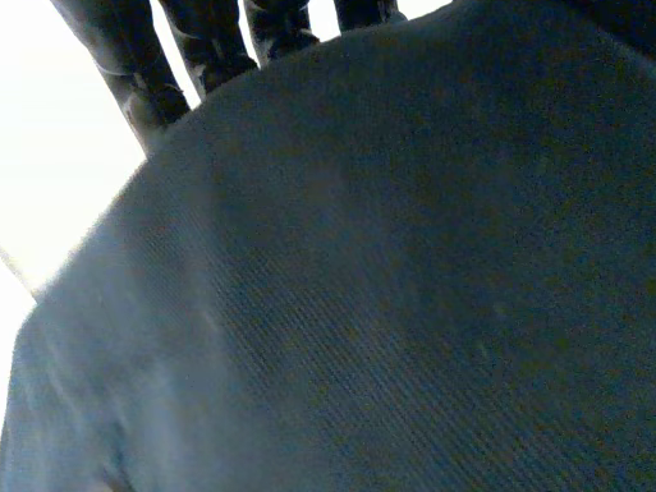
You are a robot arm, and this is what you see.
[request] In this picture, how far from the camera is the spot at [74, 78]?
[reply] 46.8 centimeters
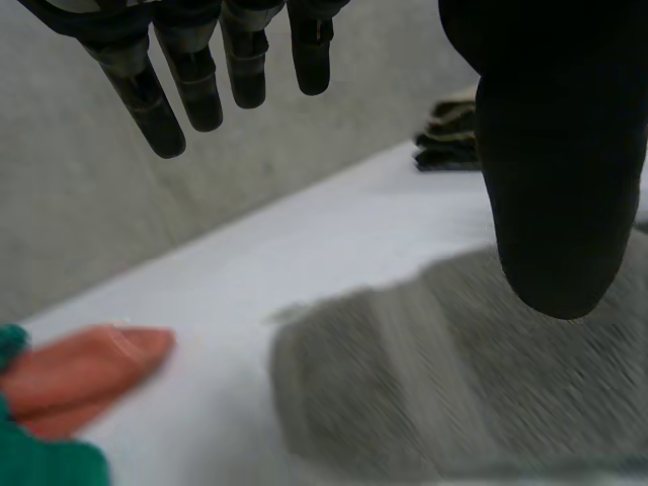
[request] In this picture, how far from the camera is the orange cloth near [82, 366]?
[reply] 30.6 centimeters
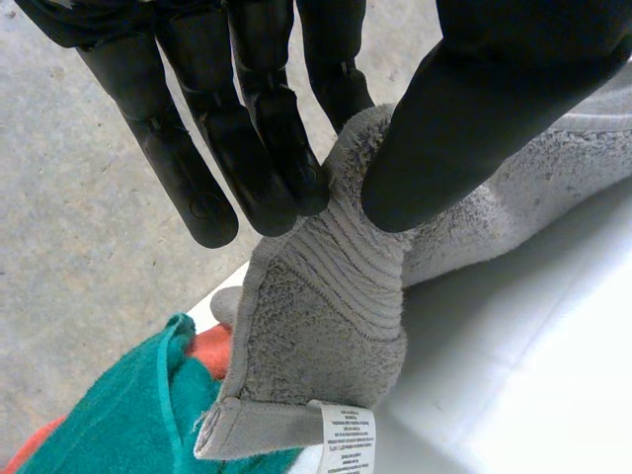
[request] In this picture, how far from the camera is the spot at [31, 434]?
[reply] 56.5 centimeters
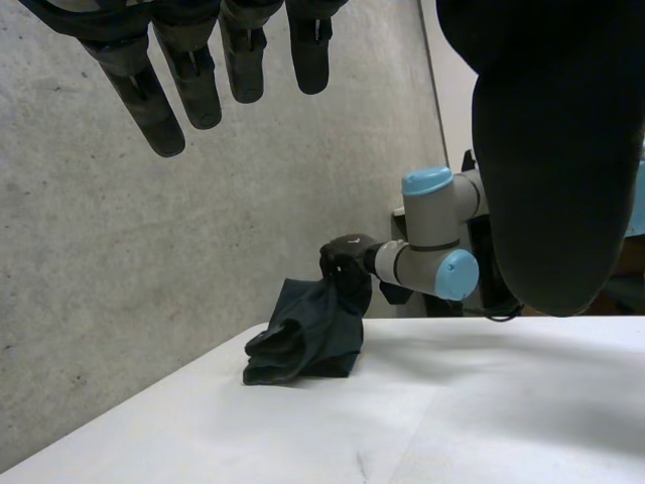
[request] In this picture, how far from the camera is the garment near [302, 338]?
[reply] 62.2 centimeters
